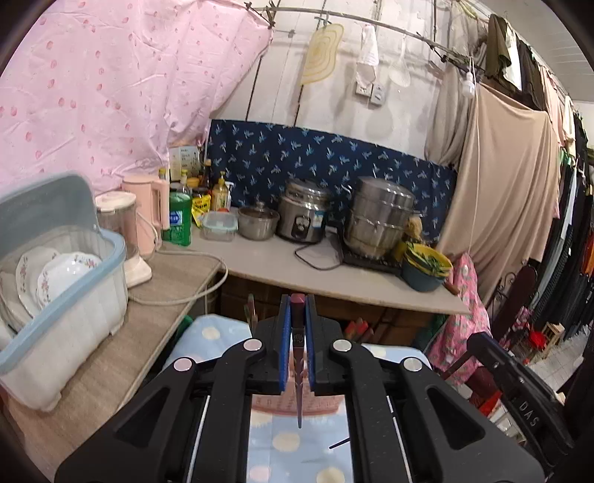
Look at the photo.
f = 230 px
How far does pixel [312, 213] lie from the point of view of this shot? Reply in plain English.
Close to 979 millimetres.

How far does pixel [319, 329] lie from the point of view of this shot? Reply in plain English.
Close to 90 millimetres.

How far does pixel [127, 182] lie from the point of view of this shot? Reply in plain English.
Close to 529 millimetres.

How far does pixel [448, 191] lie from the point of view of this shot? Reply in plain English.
Close to 1091 millimetres.

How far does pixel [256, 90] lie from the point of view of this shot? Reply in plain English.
Close to 1105 millimetres.

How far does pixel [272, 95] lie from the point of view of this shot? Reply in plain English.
Close to 1116 millimetres.

